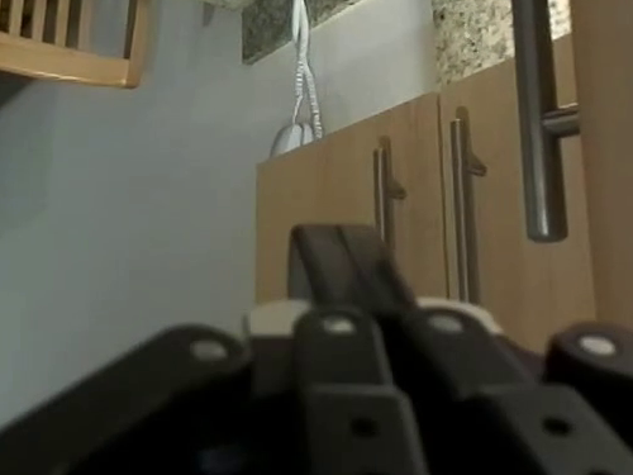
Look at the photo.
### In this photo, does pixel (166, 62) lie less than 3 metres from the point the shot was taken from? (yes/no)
Yes

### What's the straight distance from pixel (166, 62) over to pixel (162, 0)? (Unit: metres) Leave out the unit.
0.14

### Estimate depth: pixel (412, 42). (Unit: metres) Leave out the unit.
1.34

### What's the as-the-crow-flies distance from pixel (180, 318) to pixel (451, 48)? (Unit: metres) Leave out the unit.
0.81

